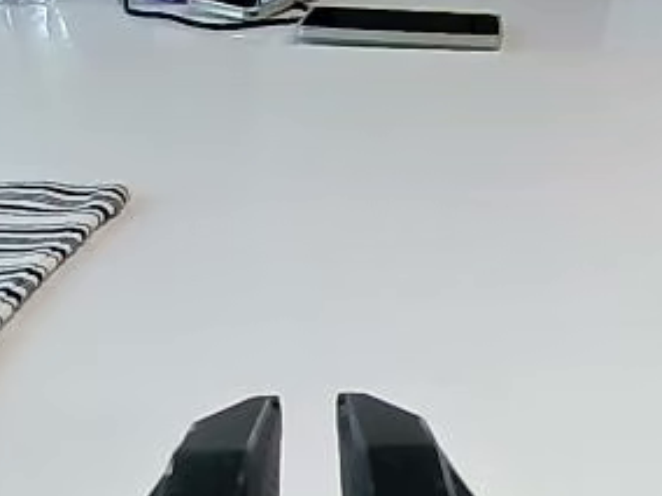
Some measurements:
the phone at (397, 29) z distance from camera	60 cm
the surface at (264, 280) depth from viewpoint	30 cm
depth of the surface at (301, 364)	25 cm
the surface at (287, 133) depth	43 cm
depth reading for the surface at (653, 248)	32 cm
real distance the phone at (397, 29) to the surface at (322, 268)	35 cm
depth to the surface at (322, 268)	31 cm
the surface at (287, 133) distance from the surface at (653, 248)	21 cm
